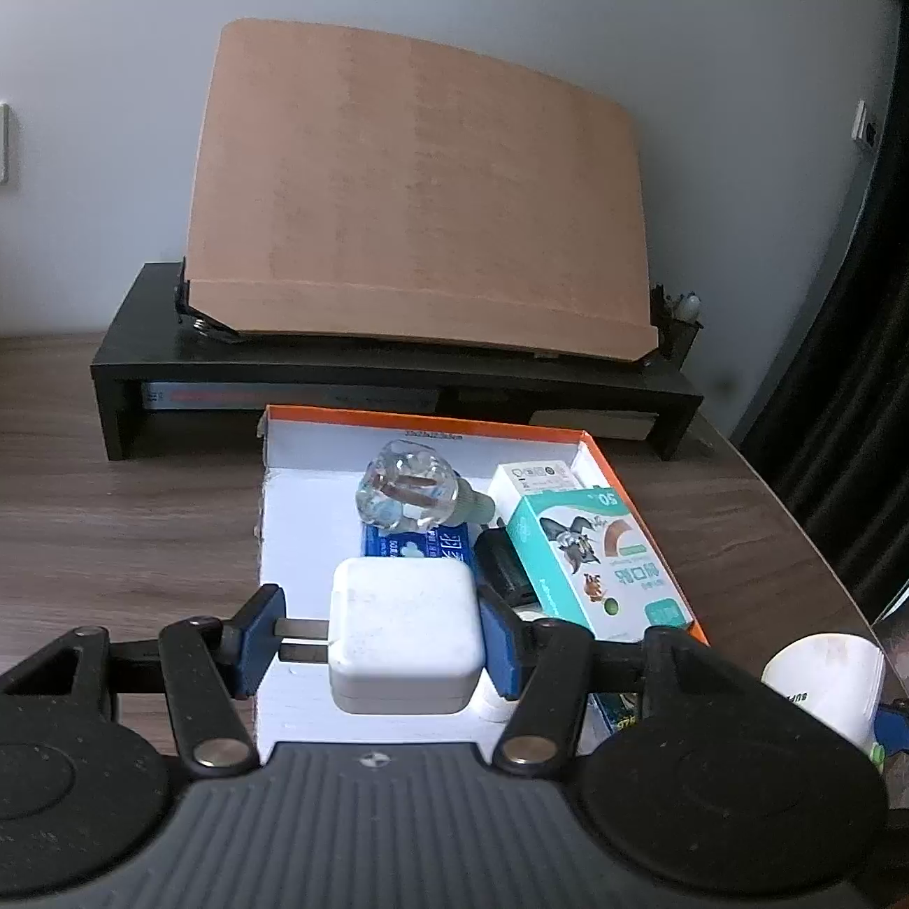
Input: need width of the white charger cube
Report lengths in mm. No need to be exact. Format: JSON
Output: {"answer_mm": 39}
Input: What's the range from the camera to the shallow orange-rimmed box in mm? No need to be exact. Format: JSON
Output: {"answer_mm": 342}
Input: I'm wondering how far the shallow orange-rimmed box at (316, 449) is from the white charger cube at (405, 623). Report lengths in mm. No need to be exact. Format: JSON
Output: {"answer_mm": 224}
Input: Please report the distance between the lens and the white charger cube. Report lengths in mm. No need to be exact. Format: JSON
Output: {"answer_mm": 130}
